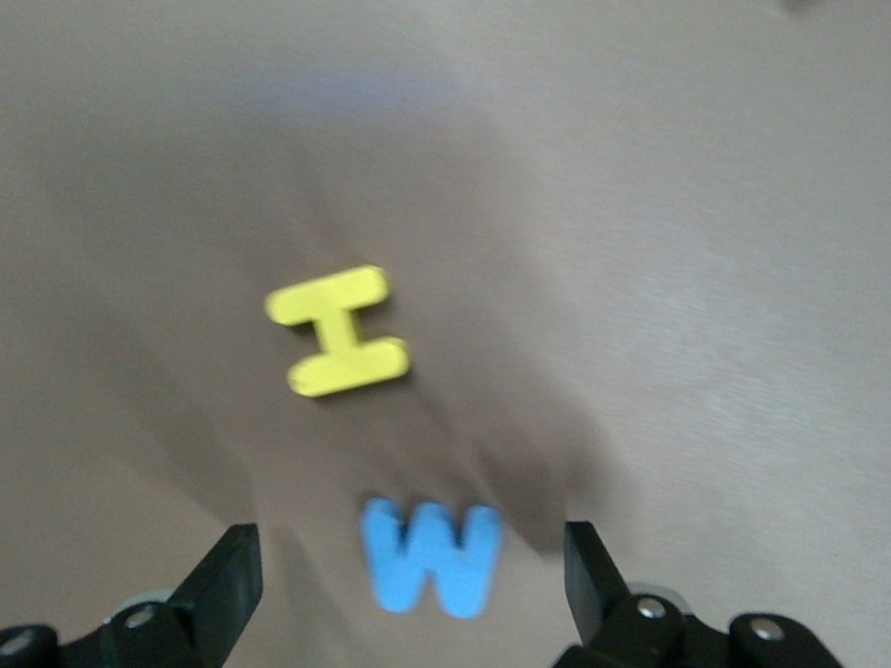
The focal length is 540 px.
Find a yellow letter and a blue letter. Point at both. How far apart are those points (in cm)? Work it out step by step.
Yellow letter: pixel (351, 362), depth ≈ 14.4 cm
Blue letter: pixel (404, 557), depth ≈ 15.4 cm
Gap in the image plane ≈ 5.8 cm
Depth gap = 15.4 - 14.4 = 1.0 cm
Distance = sqrt(gap in the image plane^2 + depth gap^2) = sqrt(5.8^2 + 1.0^2) = 5.9 cm
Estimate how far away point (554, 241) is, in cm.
14.3
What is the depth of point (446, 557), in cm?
15.3
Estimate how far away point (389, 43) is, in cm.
13.8
